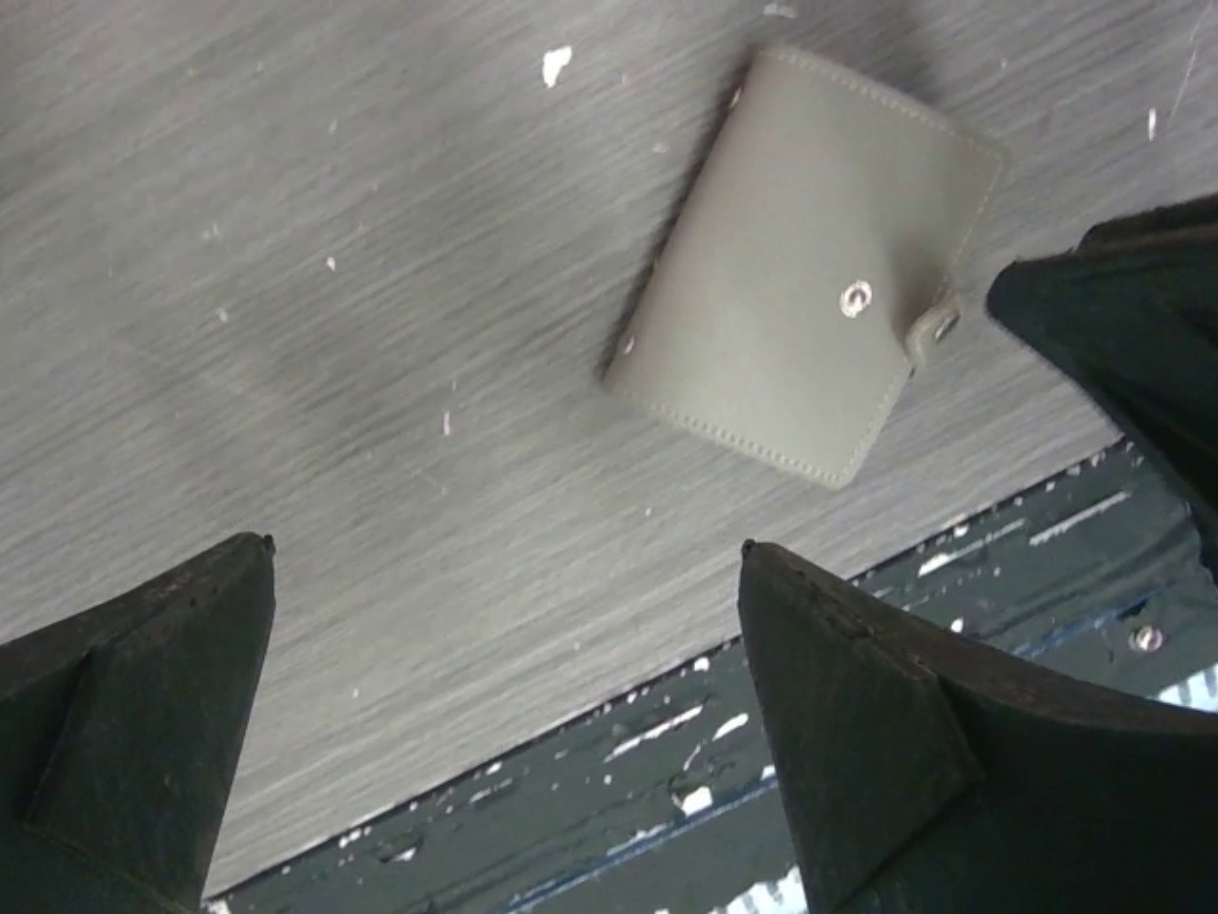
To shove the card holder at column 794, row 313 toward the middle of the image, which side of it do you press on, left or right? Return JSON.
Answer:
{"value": "right"}
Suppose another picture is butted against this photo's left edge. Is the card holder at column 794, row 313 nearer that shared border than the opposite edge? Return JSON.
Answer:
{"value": "no"}
